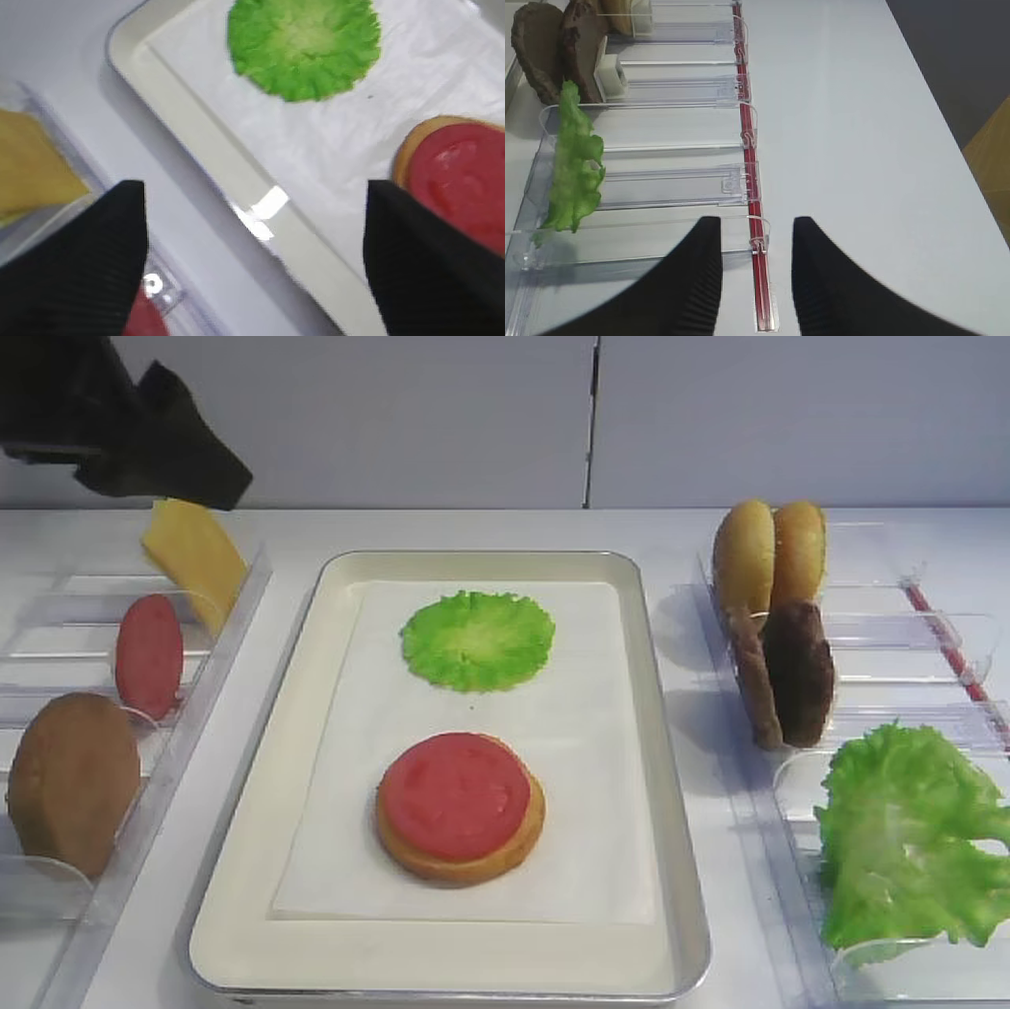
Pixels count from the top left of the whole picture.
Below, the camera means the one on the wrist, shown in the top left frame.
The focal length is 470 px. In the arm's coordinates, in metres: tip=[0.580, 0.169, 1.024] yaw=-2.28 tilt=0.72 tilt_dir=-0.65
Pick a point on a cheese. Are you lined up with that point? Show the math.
Cheese: pixel (4, 161)
Where the gripper would land if it went straight down: (272, 249)
Offset right in the picture ~ -0.154 m
Offset up in the picture ~ 0.049 m
Picture right, in the arm's axes = (cos(yaw), sin(yaw)) = (cos(-2.28), sin(-2.28)) = (-0.651, -0.759)
Picture up, in the arm's axes = (-sin(yaw), cos(yaw)) = (0.759, -0.651)
Move = offset right * picture right + offset up * picture up = -0.154 * (-0.651, -0.759) + 0.049 * (0.759, -0.651) = (0.137, 0.085) m
New position = tip + move = (0.580, 0.169) + (0.137, 0.085) = (0.717, 0.254) m
Distance to move = sqrt(0.137**2 + 0.085**2) = 0.161 m
Lined up (within 0.02 m)? 0.161 >= 0.02, so no
